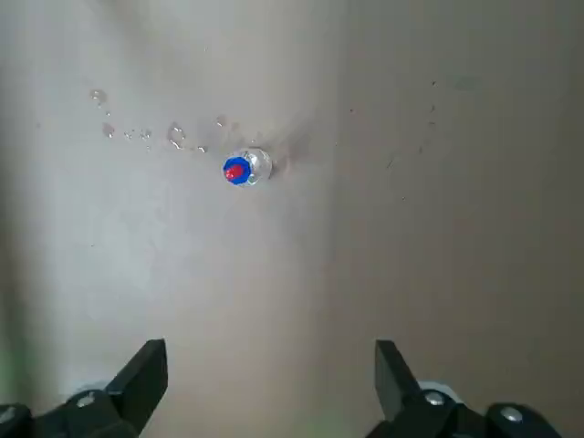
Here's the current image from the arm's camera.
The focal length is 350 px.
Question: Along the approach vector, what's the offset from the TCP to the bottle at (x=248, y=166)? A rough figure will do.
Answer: 0.31 metres

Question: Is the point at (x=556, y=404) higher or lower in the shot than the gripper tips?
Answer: lower

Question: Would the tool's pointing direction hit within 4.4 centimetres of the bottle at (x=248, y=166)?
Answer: no

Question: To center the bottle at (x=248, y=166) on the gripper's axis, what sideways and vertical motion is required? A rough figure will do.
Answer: 0.05 metres to the left; 0.09 metres up

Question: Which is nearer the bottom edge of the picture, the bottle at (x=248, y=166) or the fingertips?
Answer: the fingertips

